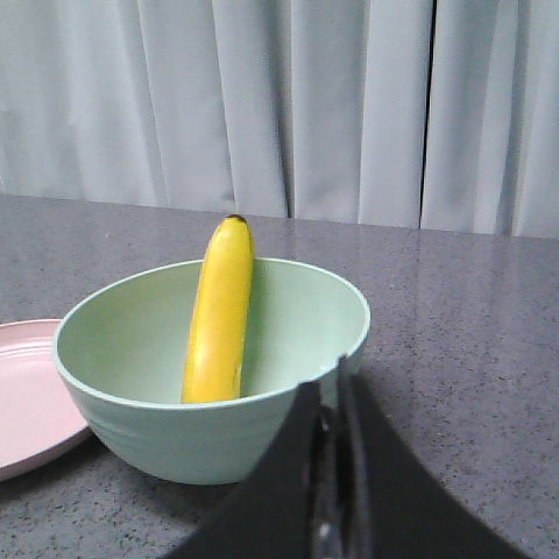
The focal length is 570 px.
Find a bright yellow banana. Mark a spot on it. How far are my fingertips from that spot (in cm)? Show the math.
Where the fingertips would meet: pixel (337, 423), depth: about 11.7 cm
Bright yellow banana: pixel (224, 291), depth: about 42.0 cm
Forward = object depth - fingertip depth = 42.0 - 11.7 = 30.3 cm
Right of the fingertips: about -7.5 cm
Down from the fingertips: about -1.3 cm
Total distance = sqrt(forward^2 + right^2 + down^2) = sqrt(30.3^2 + (-7.5)^2 + (-1.3)^2) = 31.2 cm
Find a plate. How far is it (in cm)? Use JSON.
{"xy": [16, 418], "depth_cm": 42.8}
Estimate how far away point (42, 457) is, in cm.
36.3
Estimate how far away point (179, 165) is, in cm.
88.3
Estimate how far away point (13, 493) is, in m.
0.363
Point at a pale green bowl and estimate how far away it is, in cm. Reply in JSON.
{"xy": [120, 344], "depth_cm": 41.7}
